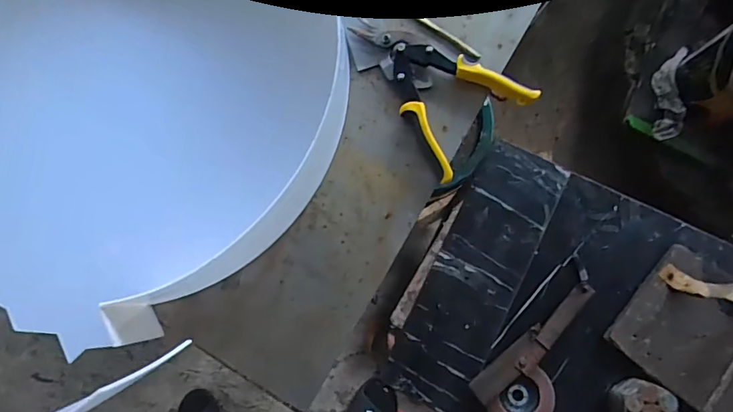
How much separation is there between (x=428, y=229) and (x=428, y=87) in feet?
2.427

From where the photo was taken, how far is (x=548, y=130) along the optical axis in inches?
51.46

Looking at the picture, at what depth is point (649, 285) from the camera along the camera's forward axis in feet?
2.286

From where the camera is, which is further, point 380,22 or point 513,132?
point 513,132

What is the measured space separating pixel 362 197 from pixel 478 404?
1.125 feet

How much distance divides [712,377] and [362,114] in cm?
58.9

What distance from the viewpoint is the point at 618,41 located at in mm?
1261

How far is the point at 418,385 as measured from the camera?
0.694 meters

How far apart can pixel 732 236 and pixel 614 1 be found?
2.238ft

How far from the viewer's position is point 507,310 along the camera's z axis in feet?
2.323

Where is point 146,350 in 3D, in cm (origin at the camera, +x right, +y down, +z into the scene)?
(-59.9, 39.3, 130.8)

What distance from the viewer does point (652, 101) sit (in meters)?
1.173

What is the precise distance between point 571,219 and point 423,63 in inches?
13.39

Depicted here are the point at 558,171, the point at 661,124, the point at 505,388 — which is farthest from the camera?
the point at 661,124

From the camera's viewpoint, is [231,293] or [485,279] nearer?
[231,293]

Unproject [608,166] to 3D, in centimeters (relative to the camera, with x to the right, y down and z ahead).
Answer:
(61.7, -10.0, 122.1)

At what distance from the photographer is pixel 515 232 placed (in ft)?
2.388

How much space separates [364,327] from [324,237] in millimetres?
759

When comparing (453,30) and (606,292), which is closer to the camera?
(453,30)

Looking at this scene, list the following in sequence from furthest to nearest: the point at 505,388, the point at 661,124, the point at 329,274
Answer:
the point at 661,124 → the point at 505,388 → the point at 329,274

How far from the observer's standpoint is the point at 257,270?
558mm

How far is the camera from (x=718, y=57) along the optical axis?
3.395ft

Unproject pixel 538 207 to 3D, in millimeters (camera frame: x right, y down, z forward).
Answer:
(261, 3, 730)
